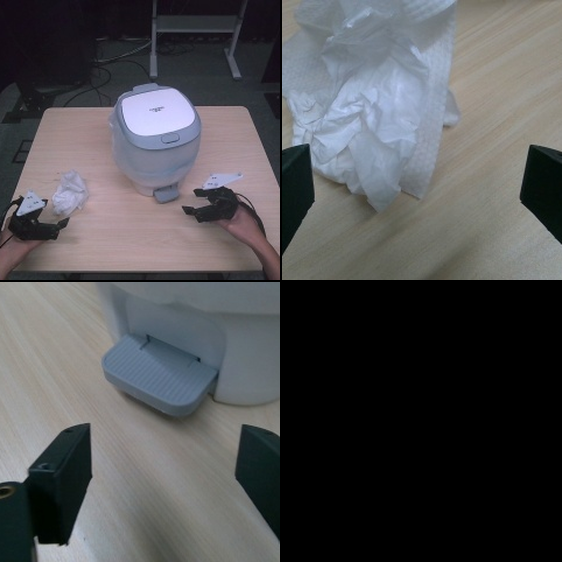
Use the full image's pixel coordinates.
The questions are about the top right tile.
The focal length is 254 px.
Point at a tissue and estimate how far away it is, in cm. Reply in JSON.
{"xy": [372, 99], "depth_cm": 13.6}
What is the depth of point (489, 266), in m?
0.12
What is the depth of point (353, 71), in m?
0.14
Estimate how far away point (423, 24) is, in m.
0.12
